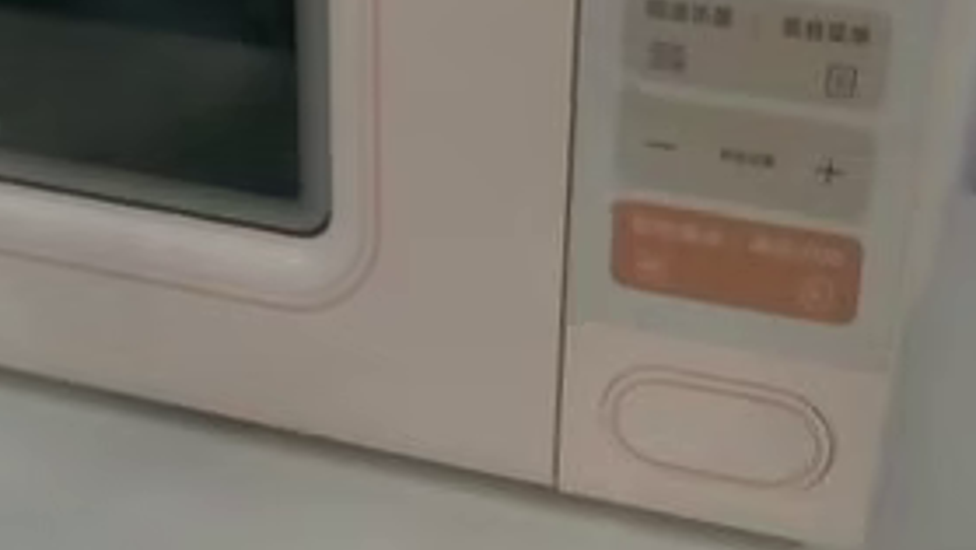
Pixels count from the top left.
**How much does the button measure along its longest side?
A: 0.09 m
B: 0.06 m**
B

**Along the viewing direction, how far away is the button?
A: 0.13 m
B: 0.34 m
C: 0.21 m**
B

